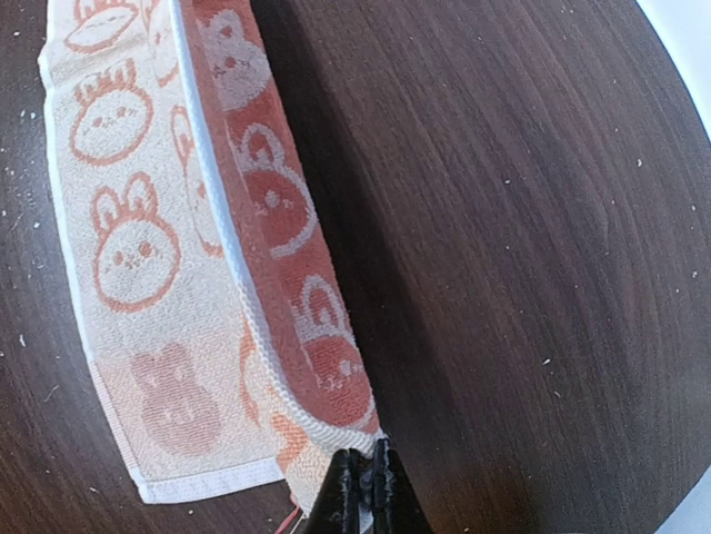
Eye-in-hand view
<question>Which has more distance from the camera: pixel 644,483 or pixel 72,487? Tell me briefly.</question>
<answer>Pixel 644,483, by depth.</answer>
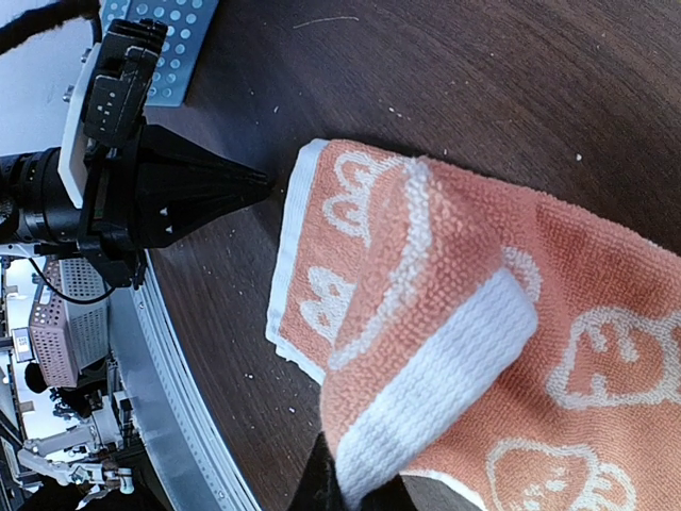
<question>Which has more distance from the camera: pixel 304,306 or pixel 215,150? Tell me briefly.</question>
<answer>Pixel 215,150, by depth.</answer>
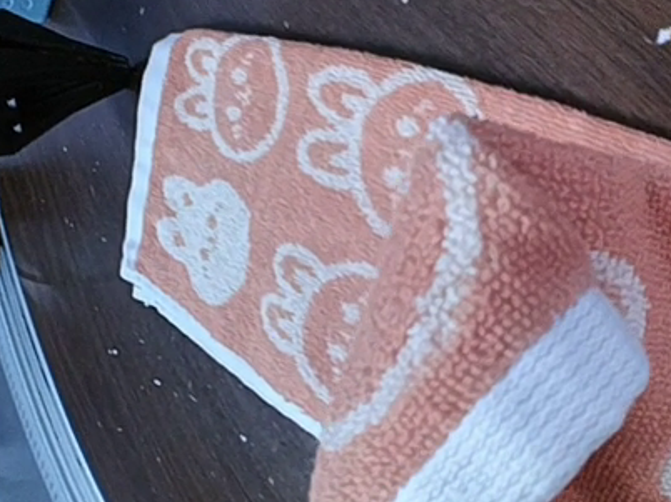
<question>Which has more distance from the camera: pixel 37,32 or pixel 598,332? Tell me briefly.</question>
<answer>Pixel 37,32, by depth.</answer>
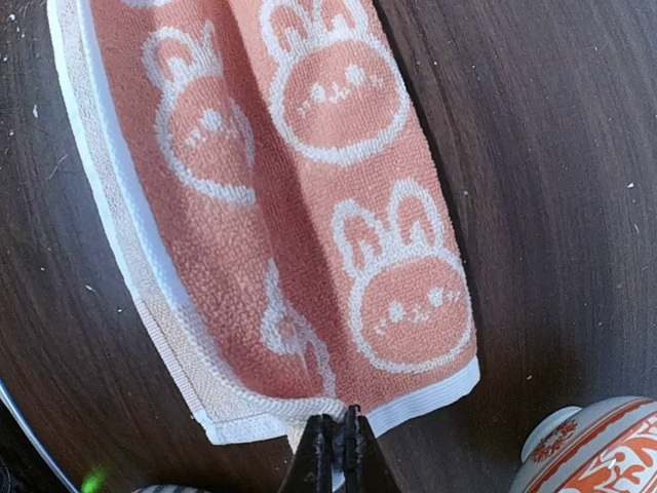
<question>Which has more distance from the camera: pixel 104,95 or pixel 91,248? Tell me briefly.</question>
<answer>Pixel 91,248, by depth.</answer>
